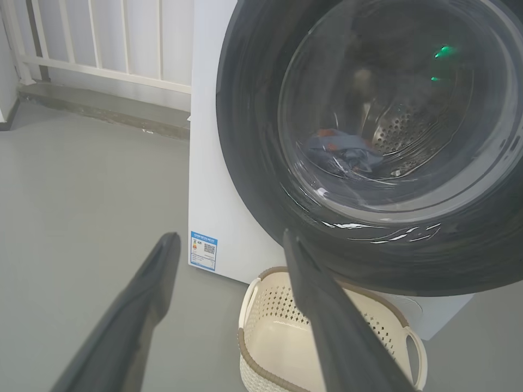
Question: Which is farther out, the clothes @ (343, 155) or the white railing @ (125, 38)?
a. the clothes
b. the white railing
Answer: b. the white railing

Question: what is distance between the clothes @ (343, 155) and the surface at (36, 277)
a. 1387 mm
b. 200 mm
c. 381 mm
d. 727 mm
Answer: d. 727 mm

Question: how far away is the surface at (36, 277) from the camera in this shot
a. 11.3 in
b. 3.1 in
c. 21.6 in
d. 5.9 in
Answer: c. 21.6 in

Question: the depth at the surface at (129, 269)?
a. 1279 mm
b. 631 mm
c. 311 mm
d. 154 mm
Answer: b. 631 mm

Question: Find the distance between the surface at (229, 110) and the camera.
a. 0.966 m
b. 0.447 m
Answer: b. 0.447 m

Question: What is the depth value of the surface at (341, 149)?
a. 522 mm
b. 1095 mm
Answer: a. 522 mm

